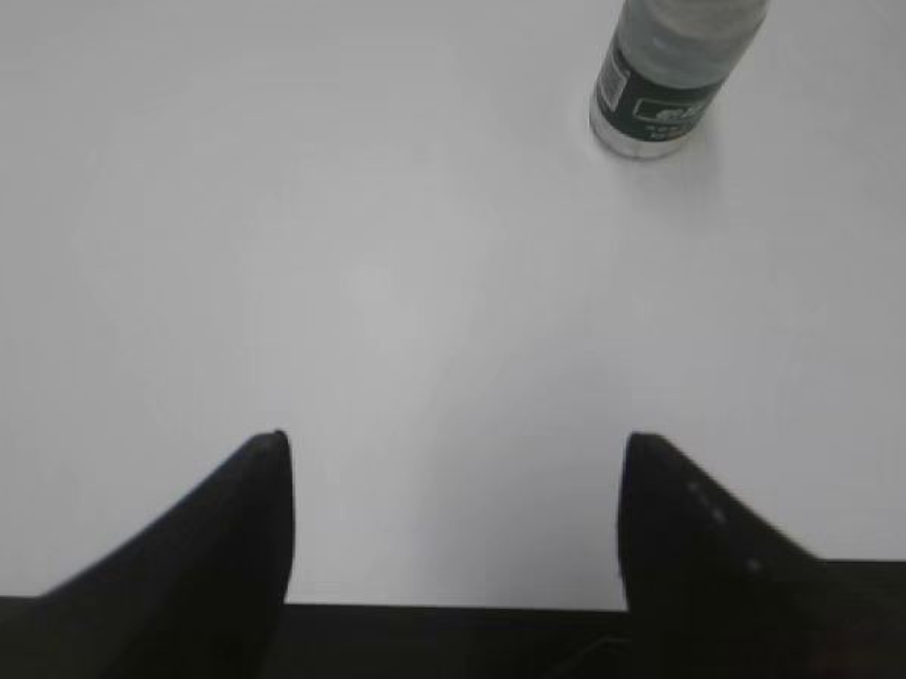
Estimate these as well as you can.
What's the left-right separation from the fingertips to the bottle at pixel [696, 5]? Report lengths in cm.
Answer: Right 9.9 centimeters
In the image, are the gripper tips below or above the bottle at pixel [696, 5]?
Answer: Below
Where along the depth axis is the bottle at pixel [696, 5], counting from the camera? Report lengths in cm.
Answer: 30.2 centimeters
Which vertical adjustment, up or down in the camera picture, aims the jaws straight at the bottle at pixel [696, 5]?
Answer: Up
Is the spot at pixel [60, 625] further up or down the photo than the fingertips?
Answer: Down
